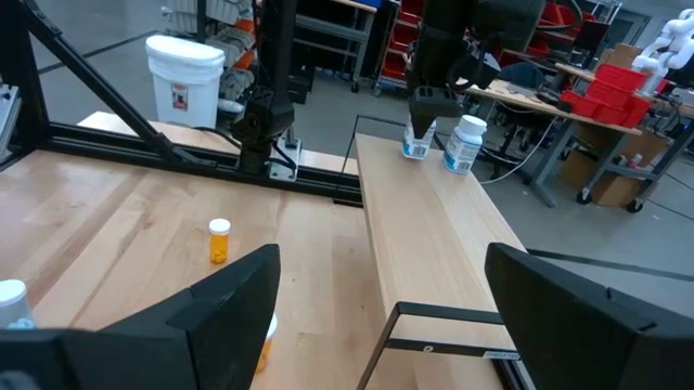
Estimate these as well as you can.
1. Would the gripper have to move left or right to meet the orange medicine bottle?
Looks like left.
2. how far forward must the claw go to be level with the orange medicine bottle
31.5 centimeters more.
